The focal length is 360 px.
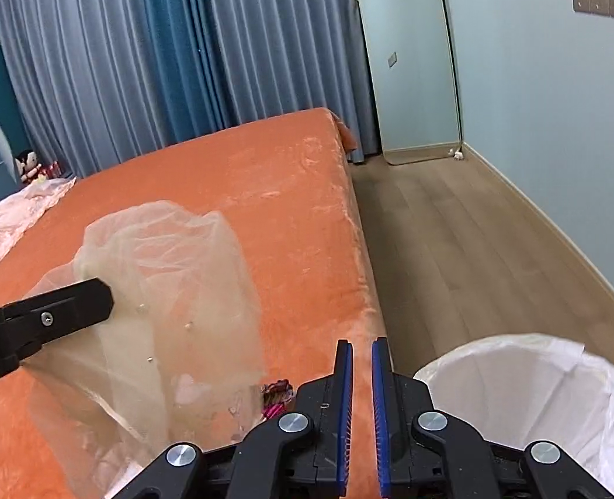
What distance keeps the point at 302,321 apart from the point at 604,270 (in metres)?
1.030

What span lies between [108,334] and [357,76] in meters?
2.029

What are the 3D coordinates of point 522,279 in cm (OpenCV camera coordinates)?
(73.1, 10.0, 108.0)

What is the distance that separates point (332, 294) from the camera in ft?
1.704

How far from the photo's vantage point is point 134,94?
6.206ft

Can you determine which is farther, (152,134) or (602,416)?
(152,134)

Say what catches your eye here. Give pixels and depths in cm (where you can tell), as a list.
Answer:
- colourful wrapper (276, 393): 37.3 cm
- bin (537, 396): 34.3 cm
- mirror (409, 45)

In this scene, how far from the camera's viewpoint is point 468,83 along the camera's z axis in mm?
1691

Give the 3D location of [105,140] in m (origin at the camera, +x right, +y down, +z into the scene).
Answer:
(-1.337, -0.704, 2.031)

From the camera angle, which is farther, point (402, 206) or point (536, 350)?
point (402, 206)

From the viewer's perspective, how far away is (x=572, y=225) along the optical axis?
3.392 ft

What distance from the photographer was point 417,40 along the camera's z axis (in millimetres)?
1761

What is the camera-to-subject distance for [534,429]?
362 mm

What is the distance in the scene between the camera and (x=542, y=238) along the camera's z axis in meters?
1.214

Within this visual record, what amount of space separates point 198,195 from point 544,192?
125.1cm

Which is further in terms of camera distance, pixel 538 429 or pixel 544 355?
pixel 538 429

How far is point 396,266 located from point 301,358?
92.5 cm

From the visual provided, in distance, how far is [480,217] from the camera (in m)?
1.430
